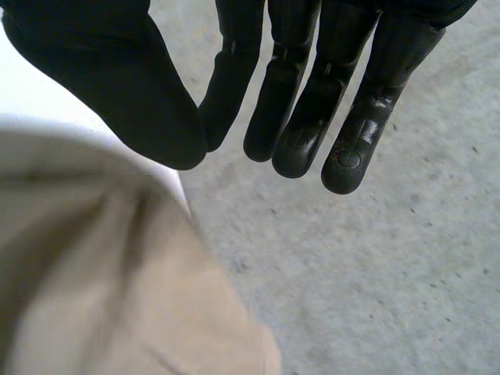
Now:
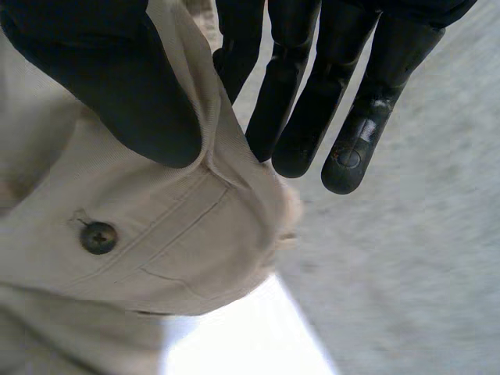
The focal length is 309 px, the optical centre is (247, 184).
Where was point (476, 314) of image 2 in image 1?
[400, 357]
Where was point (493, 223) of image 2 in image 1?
[440, 265]
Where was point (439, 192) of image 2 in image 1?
[395, 219]
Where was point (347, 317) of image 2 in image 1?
[267, 331]
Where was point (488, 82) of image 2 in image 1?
[470, 119]
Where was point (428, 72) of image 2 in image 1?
[415, 94]
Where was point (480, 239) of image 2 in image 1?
[423, 278]
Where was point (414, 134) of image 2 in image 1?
[385, 153]
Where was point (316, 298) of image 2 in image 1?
[240, 302]
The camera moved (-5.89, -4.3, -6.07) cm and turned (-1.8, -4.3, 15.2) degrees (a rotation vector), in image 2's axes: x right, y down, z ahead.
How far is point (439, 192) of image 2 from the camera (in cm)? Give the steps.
In image 1: (395, 219)
Lens distortion: small
With the camera's turn undone = (395, 219) rotated by (1.8, 4.3, -15.2) degrees = (427, 166)
Parallax in y = 166 − 192 = -26 px
Pixels from centre = 166 − 184 = -18 px
Depth = (focal length × move down − pixels from centre × move ahead) ÷ parallax = (309 × (-4.3) − (-18) × (-6.07)) ÷ (-26) = (-1328.7 − 109.26) ÷ (-26) = -1437.96 ÷ (-26) = 55.3 cm
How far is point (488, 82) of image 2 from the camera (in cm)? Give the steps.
In image 1: (470, 119)
Lens distortion: small
With the camera's turn undone = (470, 119) rotated by (1.8, 4.3, -15.2) degrees = (481, 41)
Parallax in y = 41 − 82 = -41 px
Pixels from centre = 41 − 184 = -143 px
Depth = (focal length × move down − pixels from centre × move ahead) ÷ parallax = (309 × (-4.3) − (-143) × (-6.07)) ÷ (-41) = (-1328.7 − 868.01) ÷ (-41) = -2196.71 ÷ (-41) = 53.6 cm
